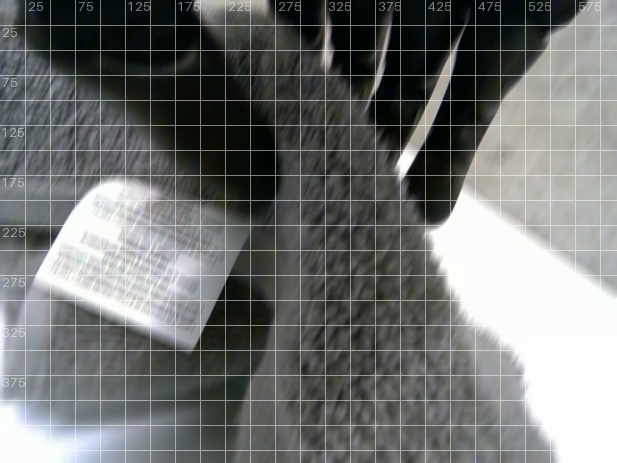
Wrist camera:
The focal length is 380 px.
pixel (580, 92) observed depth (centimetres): 49.5
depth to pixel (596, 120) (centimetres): 49.1
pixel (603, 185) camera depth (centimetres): 50.1
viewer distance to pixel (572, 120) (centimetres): 50.6
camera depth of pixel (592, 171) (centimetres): 50.4
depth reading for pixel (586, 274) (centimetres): 52.9
